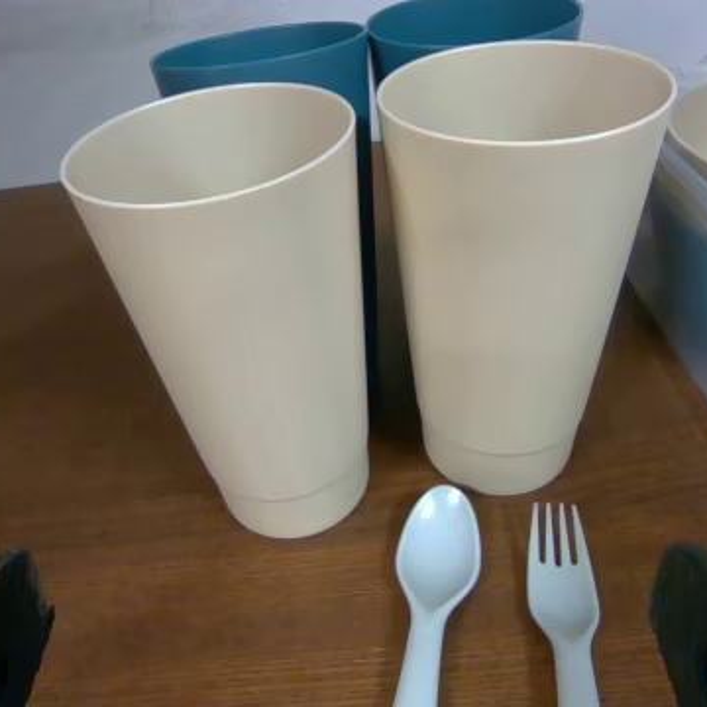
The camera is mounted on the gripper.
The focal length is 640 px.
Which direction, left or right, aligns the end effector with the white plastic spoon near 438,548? right
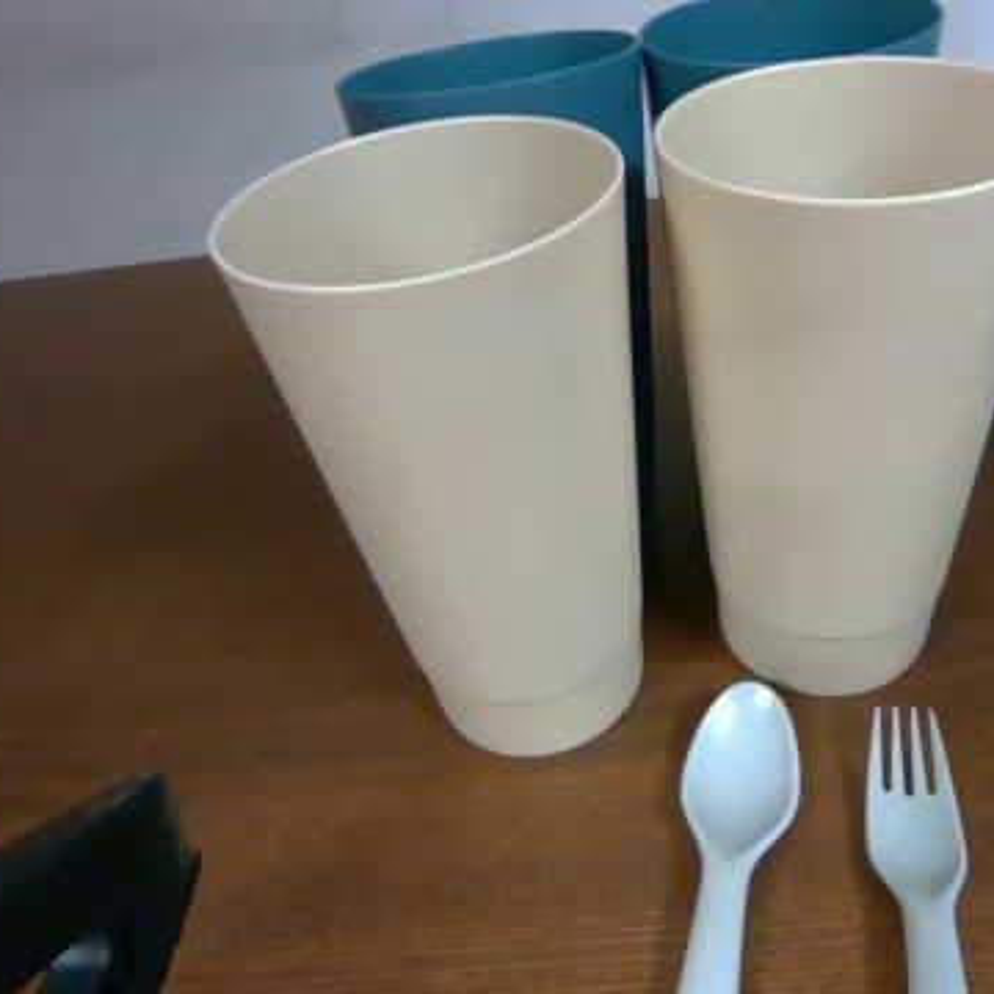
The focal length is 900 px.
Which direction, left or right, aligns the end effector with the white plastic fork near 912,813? right
